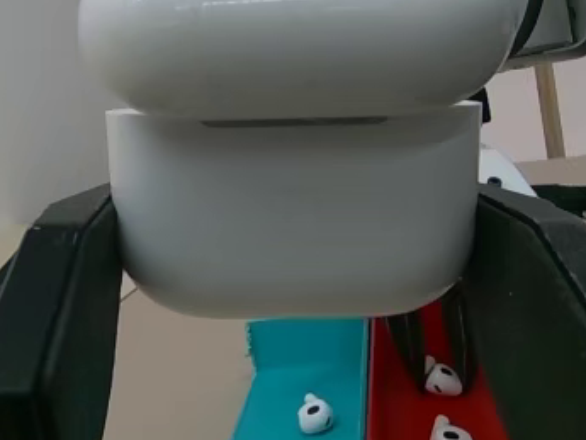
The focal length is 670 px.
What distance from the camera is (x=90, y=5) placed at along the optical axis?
0.07m

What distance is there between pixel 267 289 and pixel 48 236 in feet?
0.10

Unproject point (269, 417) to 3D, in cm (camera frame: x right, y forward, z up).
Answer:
(-1.2, 34.5, -9.9)

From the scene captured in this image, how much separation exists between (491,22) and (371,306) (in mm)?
40

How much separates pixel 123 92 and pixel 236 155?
0.055 feet

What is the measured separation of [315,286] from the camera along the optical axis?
9.0cm

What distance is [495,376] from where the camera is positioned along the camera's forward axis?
88 millimetres

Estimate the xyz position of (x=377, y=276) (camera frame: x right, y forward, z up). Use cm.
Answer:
(1.1, 9.0, -0.7)

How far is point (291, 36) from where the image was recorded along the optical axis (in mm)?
70

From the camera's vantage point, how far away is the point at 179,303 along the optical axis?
9.1cm

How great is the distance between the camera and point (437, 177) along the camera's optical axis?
0.09 meters

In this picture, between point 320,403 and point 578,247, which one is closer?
point 578,247

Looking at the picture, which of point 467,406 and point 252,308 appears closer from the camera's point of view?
point 252,308

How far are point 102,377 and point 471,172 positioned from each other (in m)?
0.05

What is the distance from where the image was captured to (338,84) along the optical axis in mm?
74

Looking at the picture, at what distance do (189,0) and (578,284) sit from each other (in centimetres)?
4.9

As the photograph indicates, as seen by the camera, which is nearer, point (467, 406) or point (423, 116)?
point (423, 116)

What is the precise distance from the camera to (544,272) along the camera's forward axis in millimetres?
75

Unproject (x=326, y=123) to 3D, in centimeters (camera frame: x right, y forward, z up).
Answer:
(0.4, 8.3, 1.2)

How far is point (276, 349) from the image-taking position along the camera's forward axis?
38.9cm

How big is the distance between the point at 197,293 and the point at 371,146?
3.0 centimetres
